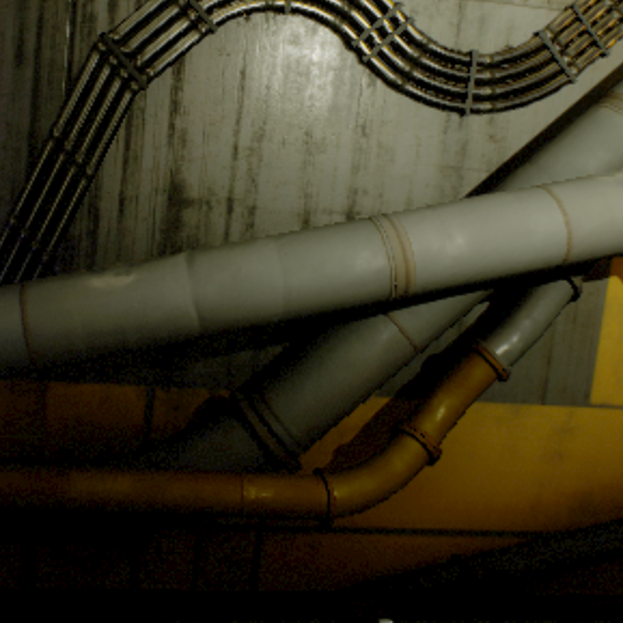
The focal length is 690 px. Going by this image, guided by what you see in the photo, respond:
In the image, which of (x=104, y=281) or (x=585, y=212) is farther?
(x=585, y=212)

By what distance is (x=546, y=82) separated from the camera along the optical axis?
512cm

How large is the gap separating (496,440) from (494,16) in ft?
10.4

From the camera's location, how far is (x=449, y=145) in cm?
509

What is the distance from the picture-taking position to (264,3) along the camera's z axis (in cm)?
437

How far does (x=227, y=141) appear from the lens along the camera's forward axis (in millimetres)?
4634

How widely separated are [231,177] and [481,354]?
2002mm

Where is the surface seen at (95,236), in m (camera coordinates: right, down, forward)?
(-1.49, -0.52, 4.55)

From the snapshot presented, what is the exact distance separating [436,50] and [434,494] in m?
3.33

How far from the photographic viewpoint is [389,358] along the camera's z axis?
15.0 ft

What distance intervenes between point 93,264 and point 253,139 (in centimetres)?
141

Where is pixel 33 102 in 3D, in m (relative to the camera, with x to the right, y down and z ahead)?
(-1.85, -1.38, 4.20)

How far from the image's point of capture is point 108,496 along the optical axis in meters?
3.92

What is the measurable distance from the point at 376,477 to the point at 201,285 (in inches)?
65.2

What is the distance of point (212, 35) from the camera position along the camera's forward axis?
4.41m

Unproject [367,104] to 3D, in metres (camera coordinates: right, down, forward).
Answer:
(0.38, -1.48, 4.84)

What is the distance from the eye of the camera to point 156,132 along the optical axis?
4.48m

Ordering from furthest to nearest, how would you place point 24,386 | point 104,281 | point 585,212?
point 24,386
point 585,212
point 104,281

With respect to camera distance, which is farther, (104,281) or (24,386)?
(24,386)

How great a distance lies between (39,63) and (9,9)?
15.5 inches

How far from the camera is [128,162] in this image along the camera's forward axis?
448 centimetres

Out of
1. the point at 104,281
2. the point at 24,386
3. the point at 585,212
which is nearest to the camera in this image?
the point at 104,281
